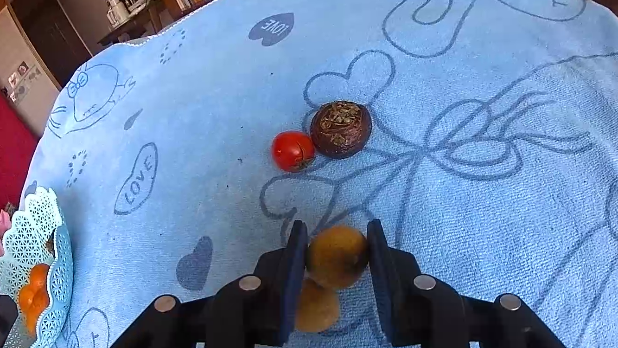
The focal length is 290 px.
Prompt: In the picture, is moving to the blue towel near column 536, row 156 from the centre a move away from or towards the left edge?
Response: Away from

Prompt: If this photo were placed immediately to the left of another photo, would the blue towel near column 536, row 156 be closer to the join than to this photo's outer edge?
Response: Yes

